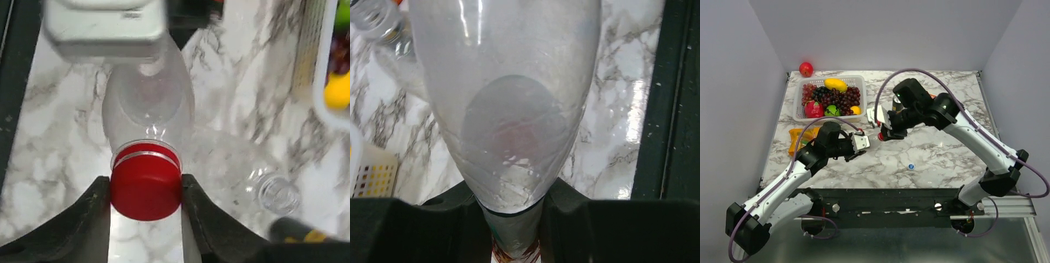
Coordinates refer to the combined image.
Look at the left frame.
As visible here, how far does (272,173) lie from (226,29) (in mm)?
243

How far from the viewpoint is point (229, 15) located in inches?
18.03

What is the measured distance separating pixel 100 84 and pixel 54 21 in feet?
1.035

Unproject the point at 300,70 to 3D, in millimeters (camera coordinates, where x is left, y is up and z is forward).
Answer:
(-174, 85, 487)

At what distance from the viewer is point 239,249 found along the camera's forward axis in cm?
7.2

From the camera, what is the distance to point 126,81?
17.5 centimetres

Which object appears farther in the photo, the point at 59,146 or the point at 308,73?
the point at 308,73

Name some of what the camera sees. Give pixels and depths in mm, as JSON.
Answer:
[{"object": "red cap", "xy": [146, 185], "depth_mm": 137}, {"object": "dark drink can", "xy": [298, 230], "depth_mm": 458}, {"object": "plain bottle", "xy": [274, 192], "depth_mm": 267}]

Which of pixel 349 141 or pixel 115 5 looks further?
pixel 349 141

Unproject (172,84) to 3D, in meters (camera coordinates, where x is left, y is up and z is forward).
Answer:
(0.001, 0.024, 0.178)

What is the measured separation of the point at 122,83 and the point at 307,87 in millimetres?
338

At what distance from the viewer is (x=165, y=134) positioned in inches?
6.39

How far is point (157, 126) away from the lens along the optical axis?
0.540 ft

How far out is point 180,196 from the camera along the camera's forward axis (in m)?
0.143

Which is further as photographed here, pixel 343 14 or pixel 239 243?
pixel 343 14

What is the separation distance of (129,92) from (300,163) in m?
0.388

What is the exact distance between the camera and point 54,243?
7.8cm

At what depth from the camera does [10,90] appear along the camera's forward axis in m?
0.397
